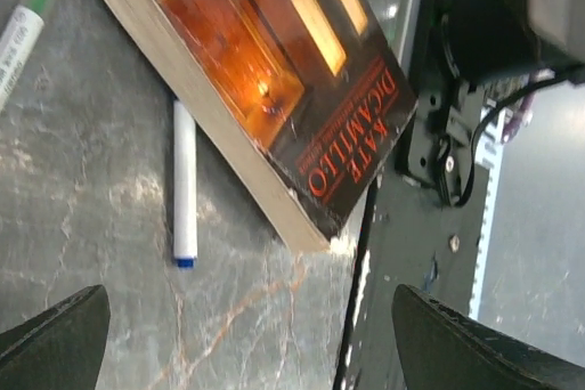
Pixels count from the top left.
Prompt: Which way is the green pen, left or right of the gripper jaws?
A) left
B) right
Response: A)

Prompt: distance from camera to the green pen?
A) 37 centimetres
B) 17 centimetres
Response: B)

